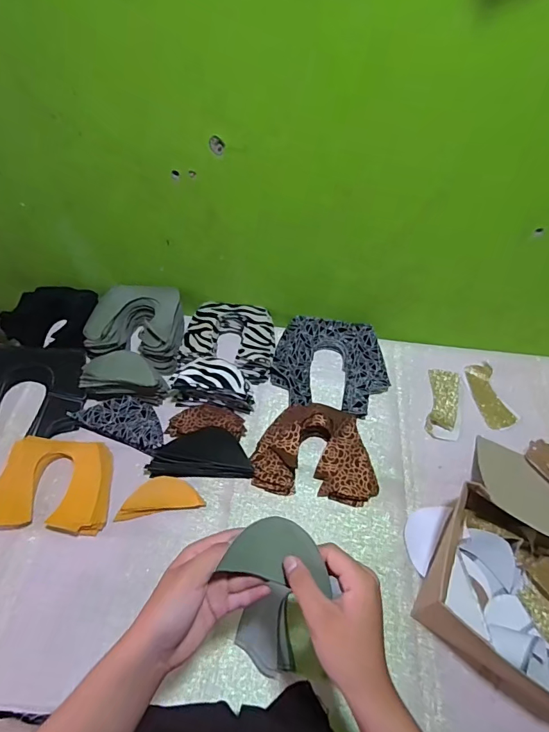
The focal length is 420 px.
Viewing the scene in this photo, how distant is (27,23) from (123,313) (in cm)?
40.4

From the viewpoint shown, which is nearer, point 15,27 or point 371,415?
point 15,27

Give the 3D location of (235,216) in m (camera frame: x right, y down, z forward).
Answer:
(-0.058, -0.224, 0.624)

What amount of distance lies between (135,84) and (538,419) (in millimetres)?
790

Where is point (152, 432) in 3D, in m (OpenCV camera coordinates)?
(-0.189, 0.103, 0.649)

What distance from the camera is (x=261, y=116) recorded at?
516mm

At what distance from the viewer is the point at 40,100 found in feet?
1.76

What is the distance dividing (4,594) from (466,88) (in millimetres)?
838

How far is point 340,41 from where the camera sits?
1.479 feet

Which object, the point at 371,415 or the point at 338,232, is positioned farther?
the point at 371,415

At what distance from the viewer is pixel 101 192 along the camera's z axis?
2.076 feet

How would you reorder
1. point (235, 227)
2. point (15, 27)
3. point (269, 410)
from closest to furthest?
point (15, 27)
point (235, 227)
point (269, 410)

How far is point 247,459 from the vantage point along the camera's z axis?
2.069 feet

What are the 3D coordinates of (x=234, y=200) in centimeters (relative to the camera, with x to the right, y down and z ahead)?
(-5.8, -23.9, 60.3)

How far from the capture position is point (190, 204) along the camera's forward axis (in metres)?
0.62

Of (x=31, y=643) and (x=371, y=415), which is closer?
(x=31, y=643)

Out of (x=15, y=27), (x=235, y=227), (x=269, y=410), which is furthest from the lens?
(x=269, y=410)

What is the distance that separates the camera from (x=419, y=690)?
502 millimetres

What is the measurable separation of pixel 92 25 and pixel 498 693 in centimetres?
89.8

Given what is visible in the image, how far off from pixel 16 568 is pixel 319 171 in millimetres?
673

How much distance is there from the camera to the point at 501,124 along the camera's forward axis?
0.49m

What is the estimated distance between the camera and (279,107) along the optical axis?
0.51m

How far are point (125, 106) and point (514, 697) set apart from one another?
866mm
